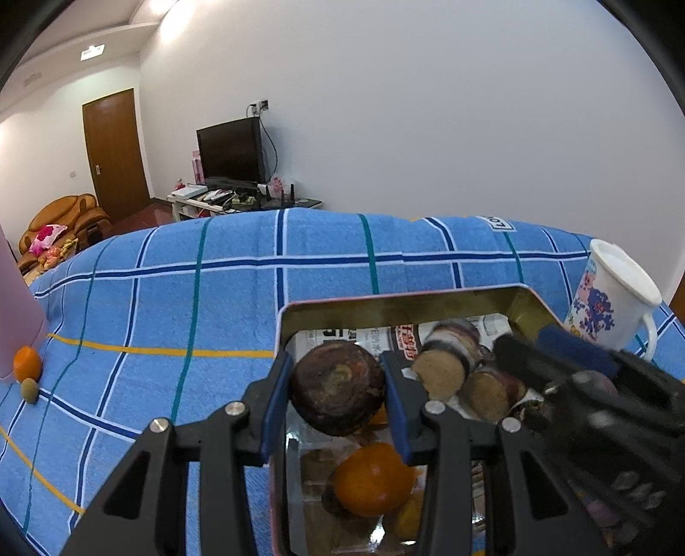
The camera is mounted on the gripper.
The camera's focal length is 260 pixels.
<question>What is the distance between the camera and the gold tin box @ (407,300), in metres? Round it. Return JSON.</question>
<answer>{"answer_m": 0.18}</answer>
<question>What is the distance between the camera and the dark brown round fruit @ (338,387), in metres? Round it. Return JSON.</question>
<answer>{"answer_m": 0.10}</answer>
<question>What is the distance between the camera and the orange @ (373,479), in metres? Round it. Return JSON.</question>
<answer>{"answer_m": 0.09}</answer>
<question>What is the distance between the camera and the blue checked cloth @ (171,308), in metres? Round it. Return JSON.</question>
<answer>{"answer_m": 0.21}</answer>
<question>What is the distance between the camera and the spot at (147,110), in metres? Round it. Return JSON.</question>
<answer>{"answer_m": 2.26}</answer>
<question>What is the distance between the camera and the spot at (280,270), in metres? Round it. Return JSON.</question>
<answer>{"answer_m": 0.22}</answer>
